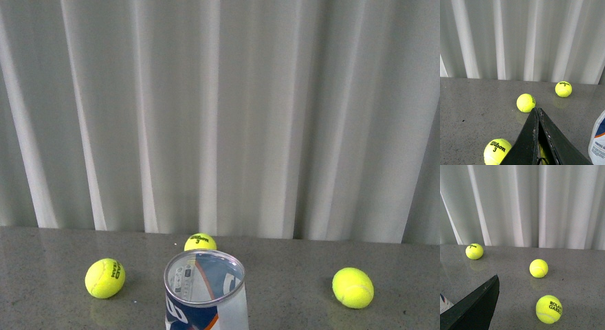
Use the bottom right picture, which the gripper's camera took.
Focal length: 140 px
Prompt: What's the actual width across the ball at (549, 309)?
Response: 0.066 m.

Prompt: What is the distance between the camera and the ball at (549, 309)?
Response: 0.328 m.

